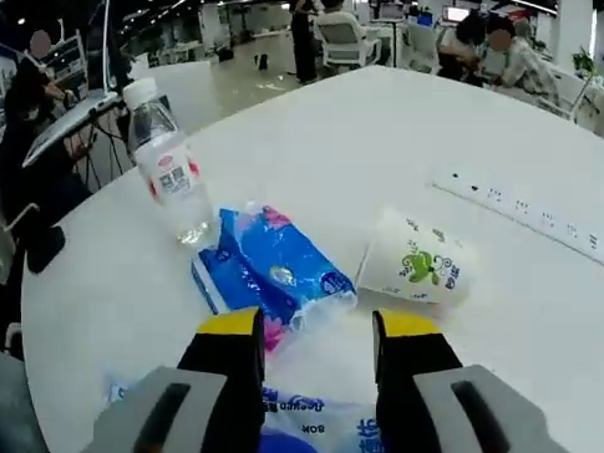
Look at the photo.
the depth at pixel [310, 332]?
It's roughly 0.195 m from the lens.

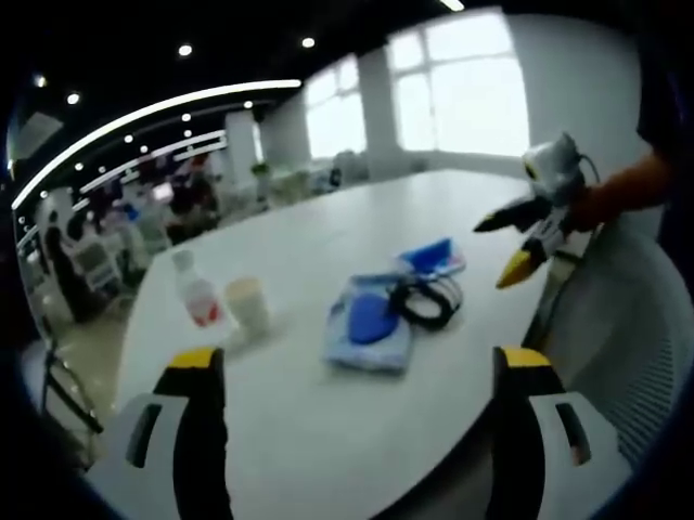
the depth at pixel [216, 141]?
It's roughly 4.762 m from the lens.

